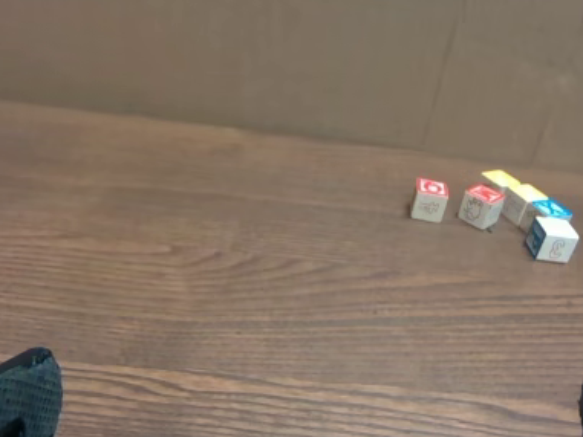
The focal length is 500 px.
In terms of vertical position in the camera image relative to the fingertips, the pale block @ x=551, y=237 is further up.
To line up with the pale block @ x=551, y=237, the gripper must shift right.
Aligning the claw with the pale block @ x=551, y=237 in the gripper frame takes 20.9 centimeters right and 14.8 centimeters down.
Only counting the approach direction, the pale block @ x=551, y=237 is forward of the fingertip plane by 30.7 centimeters.
